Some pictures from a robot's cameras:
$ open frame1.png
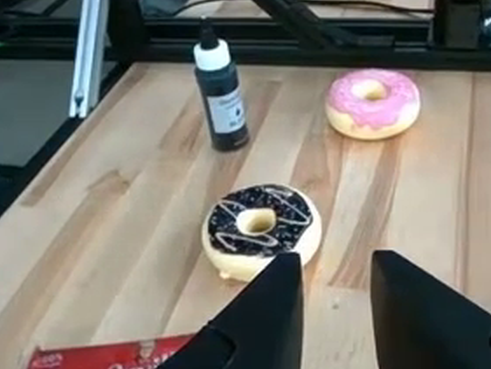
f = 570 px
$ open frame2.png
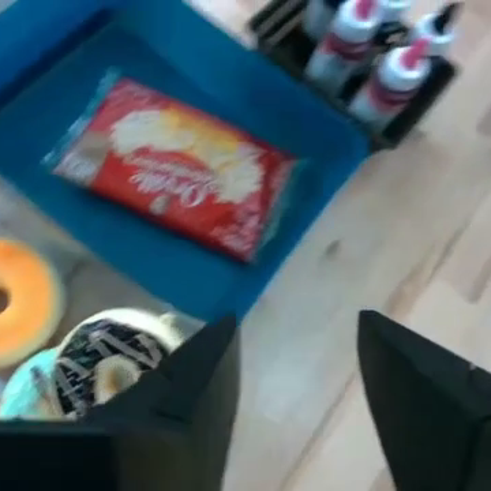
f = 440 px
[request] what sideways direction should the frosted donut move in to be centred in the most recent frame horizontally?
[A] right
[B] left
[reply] [A] right
